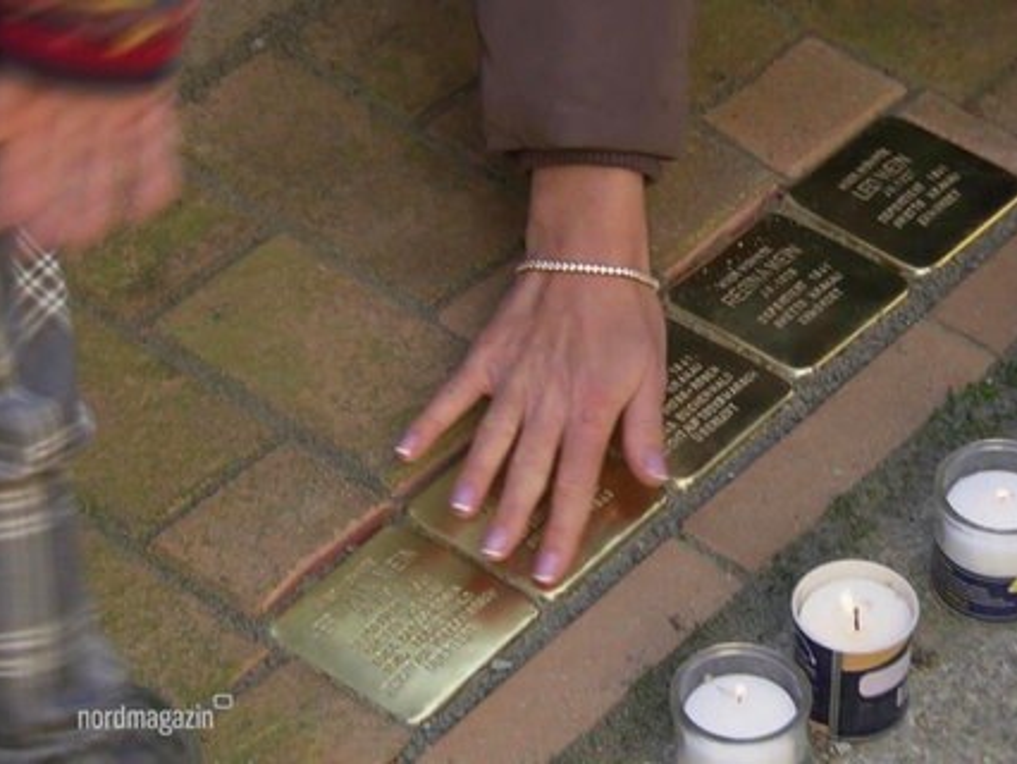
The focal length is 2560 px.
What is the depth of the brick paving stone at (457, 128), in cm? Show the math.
Endpoints: (475, 89), (476, 156)
True size ≈ 7.3 cm
Apparent size = √((476 - 475)² + (156 - 89)²) = 67 px
Depth = focal length × true size / apparent size = 2560 × 7.3 / 67 = 278.9 cm
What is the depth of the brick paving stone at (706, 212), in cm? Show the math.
Endpoints: (654, 270), (768, 169)
True size ≈ 16.2 cm
Apparent size = √((768 - 654)² + (270 - 169)²) = 152 px
Depth = focal length × true size / apparent size = 2560 × 16.2 / 152 = 272.8 cm
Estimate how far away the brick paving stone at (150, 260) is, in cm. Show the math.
Endpoints: (89, 299), (233, 208)
True size ≈ 17.8 cm
Apparent size = √((233 - 89)² + (299 - 208)²) = 170 px
Depth = focal length × true size / apparent size = 2560 × 17.8 / 170 = 268.0 cm
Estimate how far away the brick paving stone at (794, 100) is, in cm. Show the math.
Endpoints: (707, 117), (906, 88)
True size ≈ 22.2 cm
Apparent size = √((906 - 707)² + (117 - 88)²) = 201 px
Depth = focal length × true size / apparent size = 2560 × 22.2 / 201 = 282.7 cm
